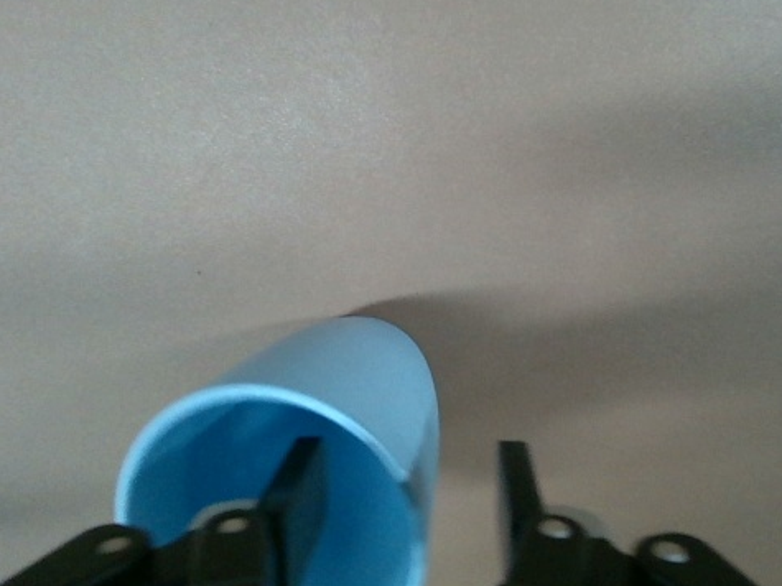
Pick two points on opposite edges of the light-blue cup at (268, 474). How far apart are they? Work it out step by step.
True size ~ 7.6 cm
Opposite edges: (126, 459), (432, 493)
Size in the image = sqrt((432 - 126)**2 + (493 - 459)**2) = 308 px
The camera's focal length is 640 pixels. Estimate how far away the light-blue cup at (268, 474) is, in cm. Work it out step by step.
Distance = focal length * true size / size in the image = 640 * 7.6 / 308 = 15.8 cm
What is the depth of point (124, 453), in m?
0.271
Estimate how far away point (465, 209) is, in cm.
23.9
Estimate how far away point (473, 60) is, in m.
0.228
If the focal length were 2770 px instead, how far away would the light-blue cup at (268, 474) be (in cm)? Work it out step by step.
Distance = focal length * true size / size in the image = 2770 * 7.6 / 308 = 68.4 cm
